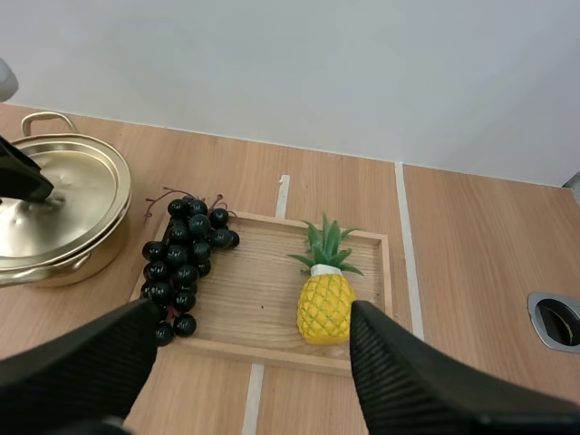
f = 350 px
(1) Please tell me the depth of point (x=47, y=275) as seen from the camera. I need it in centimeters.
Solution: 28.7 cm
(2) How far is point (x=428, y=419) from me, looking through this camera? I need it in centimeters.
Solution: 6.3 cm
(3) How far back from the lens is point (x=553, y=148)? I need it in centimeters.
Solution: 48.1 cm
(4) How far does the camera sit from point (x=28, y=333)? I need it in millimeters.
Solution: 334 mm
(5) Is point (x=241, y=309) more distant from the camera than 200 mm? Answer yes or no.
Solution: Yes
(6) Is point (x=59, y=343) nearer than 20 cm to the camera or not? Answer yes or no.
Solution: Yes
